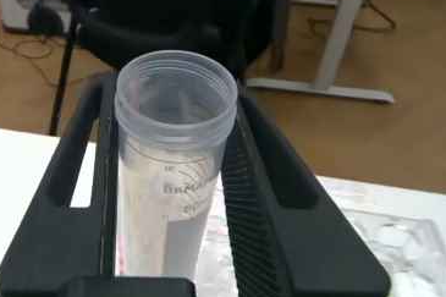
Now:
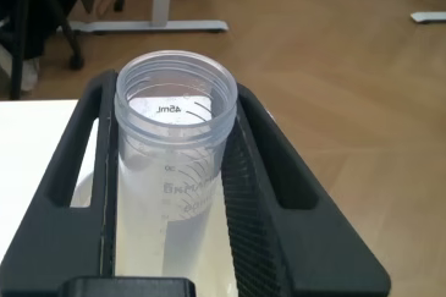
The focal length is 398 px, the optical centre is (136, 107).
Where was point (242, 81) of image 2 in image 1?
[411, 158]
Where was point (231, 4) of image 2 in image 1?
[396, 75]
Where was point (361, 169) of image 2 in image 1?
out of view
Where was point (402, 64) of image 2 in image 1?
out of view
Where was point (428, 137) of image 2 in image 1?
out of view
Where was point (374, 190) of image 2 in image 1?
out of view
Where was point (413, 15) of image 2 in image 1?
out of view
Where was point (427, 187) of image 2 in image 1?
out of view
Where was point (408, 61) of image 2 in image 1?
out of view
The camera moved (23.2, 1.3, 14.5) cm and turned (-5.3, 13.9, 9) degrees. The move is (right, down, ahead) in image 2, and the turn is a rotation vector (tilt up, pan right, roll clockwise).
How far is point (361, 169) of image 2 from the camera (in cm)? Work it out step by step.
In image 1: out of view, so can't triangulate
Depth ≈ 116.9 cm
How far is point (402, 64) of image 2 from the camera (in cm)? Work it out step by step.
In image 1: out of view, so can't triangulate
Depth ≈ 156.3 cm
